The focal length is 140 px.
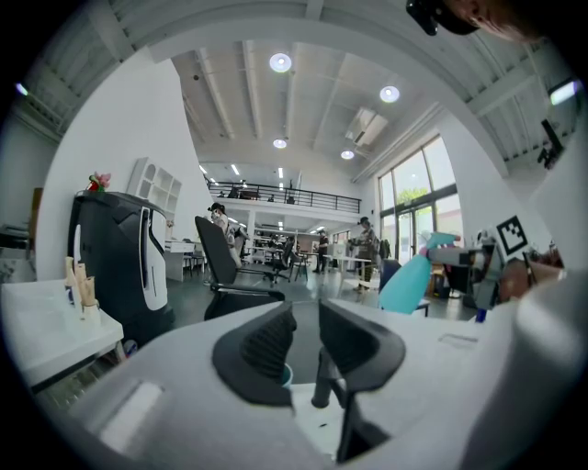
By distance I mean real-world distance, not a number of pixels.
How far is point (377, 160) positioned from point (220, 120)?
6.52 m

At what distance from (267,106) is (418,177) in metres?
5.89

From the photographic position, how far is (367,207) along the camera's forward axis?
19.244 ft

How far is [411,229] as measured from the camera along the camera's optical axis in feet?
12.42

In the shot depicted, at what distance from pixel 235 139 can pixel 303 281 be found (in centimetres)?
686.1

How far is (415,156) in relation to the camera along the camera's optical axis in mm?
3506

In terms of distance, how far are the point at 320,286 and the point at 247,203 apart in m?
4.31

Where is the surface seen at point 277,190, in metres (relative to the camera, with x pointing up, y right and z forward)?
(2.092, -1.103, 6.727)

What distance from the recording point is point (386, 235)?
499.7 centimetres

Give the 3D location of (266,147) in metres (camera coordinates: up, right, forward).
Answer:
(3.987, -1.551, 5.812)

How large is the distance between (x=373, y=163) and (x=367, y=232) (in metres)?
3.94

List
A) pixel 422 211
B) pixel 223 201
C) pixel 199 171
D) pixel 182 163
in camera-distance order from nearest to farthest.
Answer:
pixel 182 163 → pixel 199 171 → pixel 422 211 → pixel 223 201

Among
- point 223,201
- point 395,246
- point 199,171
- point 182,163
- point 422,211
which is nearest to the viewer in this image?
point 182,163

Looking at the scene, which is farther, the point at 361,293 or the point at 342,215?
the point at 342,215

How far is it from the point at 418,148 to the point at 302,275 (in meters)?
5.53

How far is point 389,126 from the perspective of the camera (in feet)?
12.52

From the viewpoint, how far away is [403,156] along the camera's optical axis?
3832 millimetres

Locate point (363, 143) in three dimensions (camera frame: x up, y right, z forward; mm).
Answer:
(3348, 2391, 4442)

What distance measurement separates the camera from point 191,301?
1399 millimetres

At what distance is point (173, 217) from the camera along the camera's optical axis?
2.02m

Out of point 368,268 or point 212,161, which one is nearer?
point 368,268

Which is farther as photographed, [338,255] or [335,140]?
[335,140]

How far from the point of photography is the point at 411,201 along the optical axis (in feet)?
12.28
